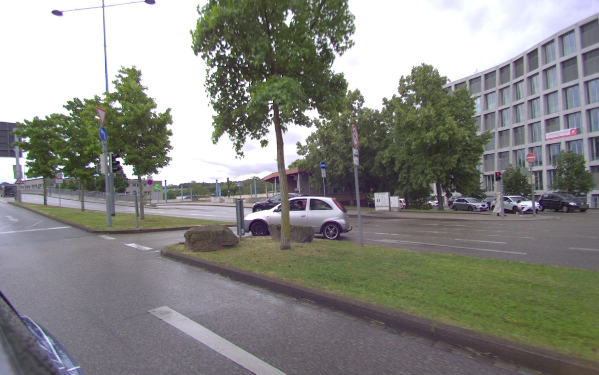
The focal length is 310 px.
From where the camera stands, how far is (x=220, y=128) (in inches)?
296

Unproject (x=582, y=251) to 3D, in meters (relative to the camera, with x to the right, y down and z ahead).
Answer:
(7.35, 1.61, 7.95)

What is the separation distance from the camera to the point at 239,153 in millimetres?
8645

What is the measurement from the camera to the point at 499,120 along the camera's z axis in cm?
5427

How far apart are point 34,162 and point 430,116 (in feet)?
105

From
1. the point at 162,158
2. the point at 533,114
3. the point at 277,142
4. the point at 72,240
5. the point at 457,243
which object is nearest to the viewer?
the point at 277,142

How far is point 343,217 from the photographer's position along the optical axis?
1016 cm

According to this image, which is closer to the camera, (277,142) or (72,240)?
(277,142)

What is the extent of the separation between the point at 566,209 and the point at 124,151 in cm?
3162

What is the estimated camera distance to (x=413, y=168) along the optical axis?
2696cm

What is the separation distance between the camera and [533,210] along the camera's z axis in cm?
2547

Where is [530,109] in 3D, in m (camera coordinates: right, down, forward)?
(36.87, -11.72, 48.78)

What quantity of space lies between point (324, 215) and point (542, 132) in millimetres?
51266

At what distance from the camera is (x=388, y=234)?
11.8m

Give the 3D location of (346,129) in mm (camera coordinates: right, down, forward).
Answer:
(4671, -5055, 28404)

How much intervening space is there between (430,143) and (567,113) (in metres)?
36.3

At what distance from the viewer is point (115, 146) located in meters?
14.9

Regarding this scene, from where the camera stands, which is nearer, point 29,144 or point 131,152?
point 131,152

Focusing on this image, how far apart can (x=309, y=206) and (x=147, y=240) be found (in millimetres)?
5517

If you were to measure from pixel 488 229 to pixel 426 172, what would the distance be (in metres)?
10.1

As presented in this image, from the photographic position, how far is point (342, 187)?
2845cm

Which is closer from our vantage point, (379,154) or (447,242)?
(447,242)

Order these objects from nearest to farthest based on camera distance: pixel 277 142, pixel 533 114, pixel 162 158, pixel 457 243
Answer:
1. pixel 277 142
2. pixel 457 243
3. pixel 162 158
4. pixel 533 114
